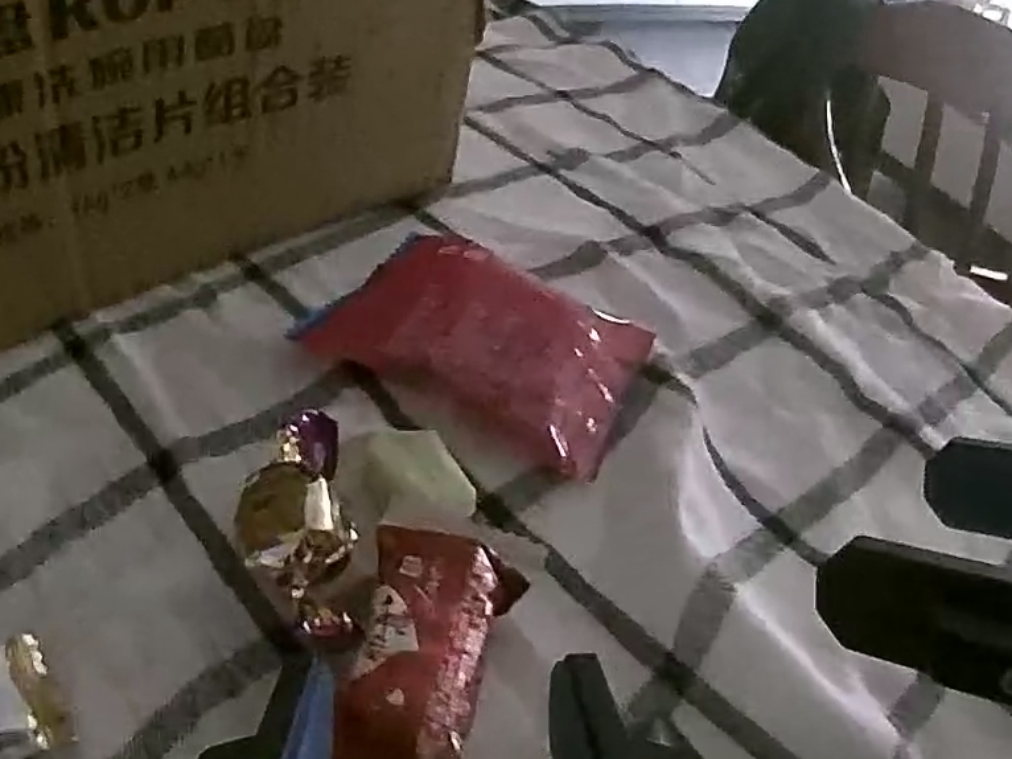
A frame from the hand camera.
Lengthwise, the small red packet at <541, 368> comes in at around seven centimetres.
